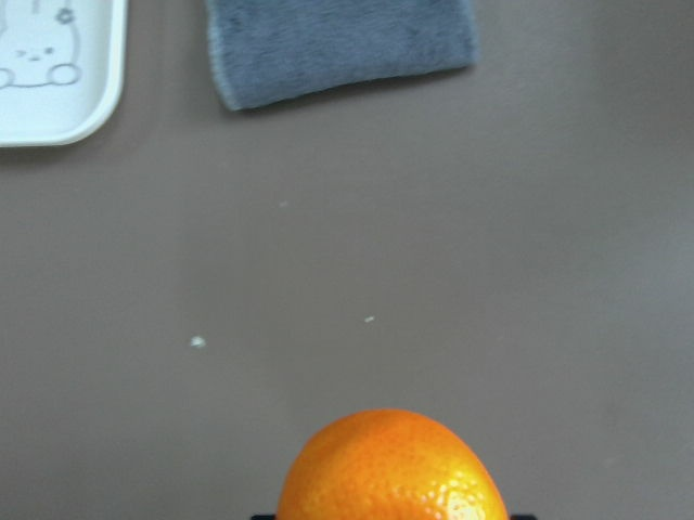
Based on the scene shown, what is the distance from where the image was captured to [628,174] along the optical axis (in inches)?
8.23

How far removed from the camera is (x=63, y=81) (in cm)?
24.5

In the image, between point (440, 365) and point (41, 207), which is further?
point (41, 207)

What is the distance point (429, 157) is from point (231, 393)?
0.14m

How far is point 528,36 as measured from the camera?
0.22 m

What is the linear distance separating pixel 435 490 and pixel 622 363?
133 millimetres

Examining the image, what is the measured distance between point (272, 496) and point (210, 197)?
0.448 ft

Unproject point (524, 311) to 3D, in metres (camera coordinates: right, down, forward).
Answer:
(0.074, 0.022, 0.210)

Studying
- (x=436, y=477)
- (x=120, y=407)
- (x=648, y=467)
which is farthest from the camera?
(x=120, y=407)

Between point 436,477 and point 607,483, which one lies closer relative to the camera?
point 436,477

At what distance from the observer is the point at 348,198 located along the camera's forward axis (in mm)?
226

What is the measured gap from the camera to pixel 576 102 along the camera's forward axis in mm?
215

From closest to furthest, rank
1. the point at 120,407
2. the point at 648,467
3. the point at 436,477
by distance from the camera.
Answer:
1. the point at 436,477
2. the point at 648,467
3. the point at 120,407

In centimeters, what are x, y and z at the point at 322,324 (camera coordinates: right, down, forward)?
(-1.1, 2.9, 22.2)

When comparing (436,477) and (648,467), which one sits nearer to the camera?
(436,477)

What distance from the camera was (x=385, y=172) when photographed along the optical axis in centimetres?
22.4

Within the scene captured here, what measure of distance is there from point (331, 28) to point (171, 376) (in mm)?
172

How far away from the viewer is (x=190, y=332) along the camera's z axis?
0.23m

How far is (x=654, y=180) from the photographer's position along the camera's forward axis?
0.21 metres

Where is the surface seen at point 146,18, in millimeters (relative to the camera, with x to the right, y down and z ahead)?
(-101, -120, 250)

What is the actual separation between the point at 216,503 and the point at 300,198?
5.51 inches

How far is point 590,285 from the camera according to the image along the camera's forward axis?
0.21 meters

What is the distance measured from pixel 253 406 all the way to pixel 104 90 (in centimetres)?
16.6
